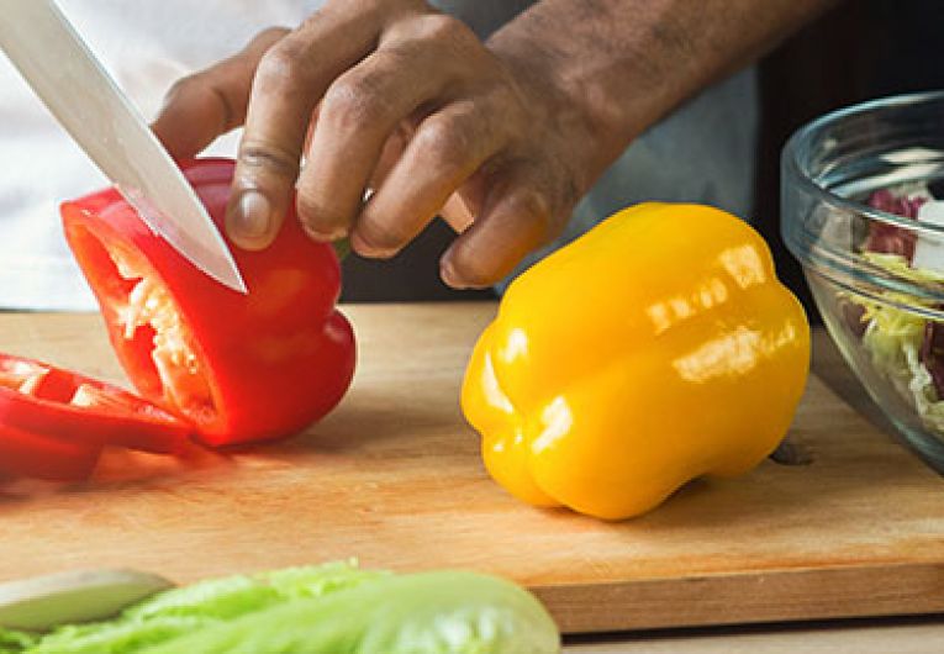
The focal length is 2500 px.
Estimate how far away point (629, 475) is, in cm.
68.7
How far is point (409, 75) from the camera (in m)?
0.716
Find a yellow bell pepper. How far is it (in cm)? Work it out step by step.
Pixel: (637, 362)
Opposite edges: (484, 453), (778, 283)
Size in pixels = √((778 - 484)² + (453 - 283)²) = 340 px
Actual size ≈ 9.5 cm
Depth = focal length × actual size / size in pixels = 2500 × 9.5 / 340 = 69.9 cm
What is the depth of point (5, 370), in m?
0.763
